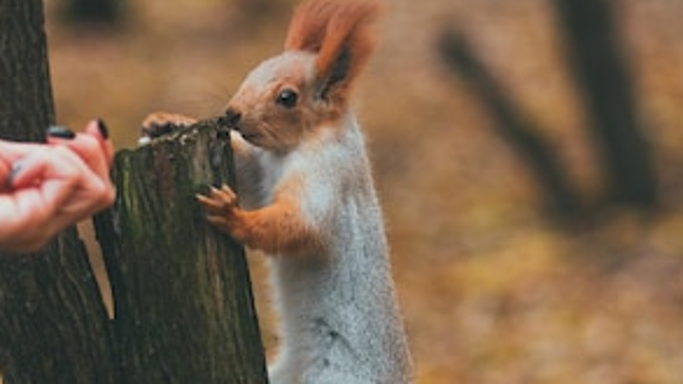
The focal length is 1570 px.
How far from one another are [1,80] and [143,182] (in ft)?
0.96

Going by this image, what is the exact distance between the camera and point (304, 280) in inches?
103

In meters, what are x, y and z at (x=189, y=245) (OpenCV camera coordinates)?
(-0.22, 0.08, 2.29)

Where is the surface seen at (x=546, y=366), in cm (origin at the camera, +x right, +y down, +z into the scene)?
(83, 71, 643)

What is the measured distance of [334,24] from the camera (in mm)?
2671

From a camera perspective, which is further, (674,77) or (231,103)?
(674,77)

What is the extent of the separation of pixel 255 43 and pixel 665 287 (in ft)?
16.6

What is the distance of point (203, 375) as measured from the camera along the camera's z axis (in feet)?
7.59

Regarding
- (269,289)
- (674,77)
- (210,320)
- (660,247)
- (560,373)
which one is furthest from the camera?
(674,77)

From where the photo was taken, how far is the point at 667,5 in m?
12.1

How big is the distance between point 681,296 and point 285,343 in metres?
4.61

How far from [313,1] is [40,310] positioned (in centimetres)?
75

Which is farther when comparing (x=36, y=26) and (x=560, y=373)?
(x=560, y=373)

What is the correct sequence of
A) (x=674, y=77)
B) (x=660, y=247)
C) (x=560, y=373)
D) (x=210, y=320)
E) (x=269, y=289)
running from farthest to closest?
(x=674, y=77), (x=660, y=247), (x=560, y=373), (x=269, y=289), (x=210, y=320)

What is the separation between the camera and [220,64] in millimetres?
10739

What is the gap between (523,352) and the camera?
21.7ft

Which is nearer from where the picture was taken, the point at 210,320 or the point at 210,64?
the point at 210,320

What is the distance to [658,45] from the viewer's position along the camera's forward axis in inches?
437

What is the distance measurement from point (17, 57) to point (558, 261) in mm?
5429

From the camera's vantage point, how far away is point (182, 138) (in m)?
2.31

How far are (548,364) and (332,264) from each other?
13.2ft

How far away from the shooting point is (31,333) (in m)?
2.32

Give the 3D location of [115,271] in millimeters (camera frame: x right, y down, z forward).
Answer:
(-334, 117, 2302)
